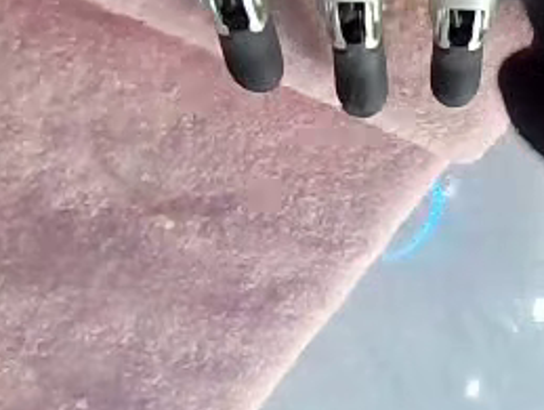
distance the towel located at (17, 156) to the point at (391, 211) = 4.3 inches
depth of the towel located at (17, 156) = 8.0 inches
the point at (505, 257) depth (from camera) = 11.2 inches
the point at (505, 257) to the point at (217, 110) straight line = 6.4 inches
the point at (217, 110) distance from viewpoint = 7.6 inches
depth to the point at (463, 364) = 12.1 inches
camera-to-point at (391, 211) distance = 8.2 inches
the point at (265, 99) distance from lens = 7.4 inches
